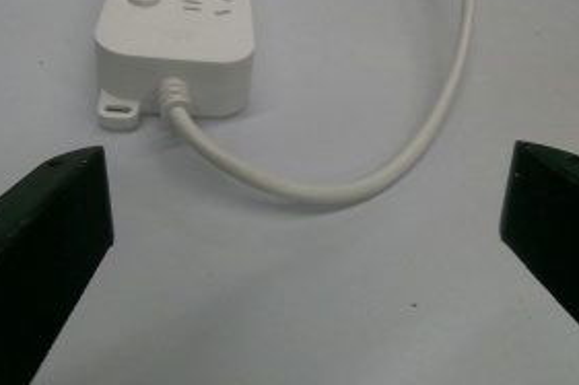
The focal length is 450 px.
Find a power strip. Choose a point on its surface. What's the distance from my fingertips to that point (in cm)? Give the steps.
Where the fingertips would meet: pixel (298, 167), depth ~ 11.4 cm
Power strip: pixel (176, 19), depth ~ 19.8 cm
Forward = object depth - fingertip depth = 19.8 - 11.4 = 8.4 cm
Right of the fingertips ~ -4.7 cm
Down from the fingertips ~ -6.0 cm
Total distance = sqrt(forward**2 + right**2 + down**2) = sqrt(8.4**2 + (-4.7)**2 + (-6.0)**2) = 11.3 cm
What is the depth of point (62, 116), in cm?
19.1
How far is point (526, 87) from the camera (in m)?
0.262
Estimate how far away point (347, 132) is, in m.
0.212
